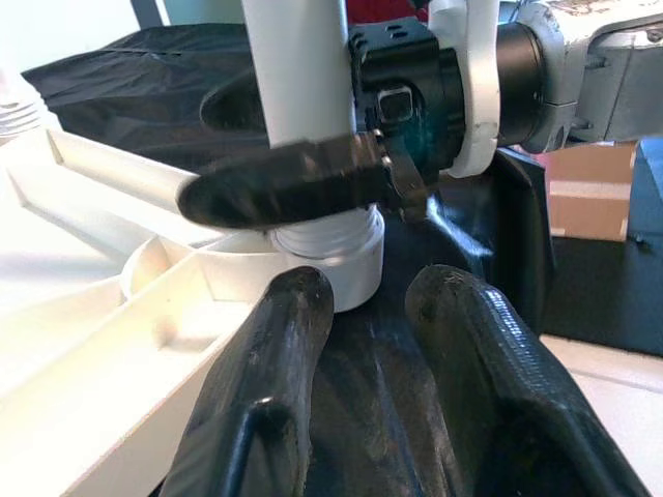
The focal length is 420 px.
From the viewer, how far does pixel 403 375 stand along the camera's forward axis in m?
0.167

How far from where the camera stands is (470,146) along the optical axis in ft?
0.494

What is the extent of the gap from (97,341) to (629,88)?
218mm

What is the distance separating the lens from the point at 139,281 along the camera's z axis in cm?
19.0

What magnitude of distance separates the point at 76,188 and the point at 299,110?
18.2 centimetres

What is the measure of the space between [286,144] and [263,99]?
44 mm

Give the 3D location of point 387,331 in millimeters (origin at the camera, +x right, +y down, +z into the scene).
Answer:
(22, 37, 185)

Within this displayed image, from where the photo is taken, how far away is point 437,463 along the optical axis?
0.475ft

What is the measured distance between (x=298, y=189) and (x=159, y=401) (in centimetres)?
8.9

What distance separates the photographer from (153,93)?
0.462 metres

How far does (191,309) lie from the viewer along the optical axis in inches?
7.35

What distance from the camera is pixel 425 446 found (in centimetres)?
14.8

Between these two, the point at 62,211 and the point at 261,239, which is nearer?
the point at 261,239

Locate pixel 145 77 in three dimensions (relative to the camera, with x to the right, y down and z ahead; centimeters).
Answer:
(-23.6, -21.0, 51.4)

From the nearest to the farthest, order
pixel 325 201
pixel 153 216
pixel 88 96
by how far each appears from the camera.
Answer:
pixel 325 201
pixel 153 216
pixel 88 96

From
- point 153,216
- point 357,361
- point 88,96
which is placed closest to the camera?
point 357,361

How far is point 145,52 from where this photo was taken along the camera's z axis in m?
0.611

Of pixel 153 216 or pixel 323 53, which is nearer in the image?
pixel 323 53

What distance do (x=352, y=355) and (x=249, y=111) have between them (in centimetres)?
11.8

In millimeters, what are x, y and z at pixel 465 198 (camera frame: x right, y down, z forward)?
(85, -33, 281)

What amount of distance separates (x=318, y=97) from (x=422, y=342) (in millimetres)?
105

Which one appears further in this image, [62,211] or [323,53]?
[62,211]

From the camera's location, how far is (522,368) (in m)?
0.061
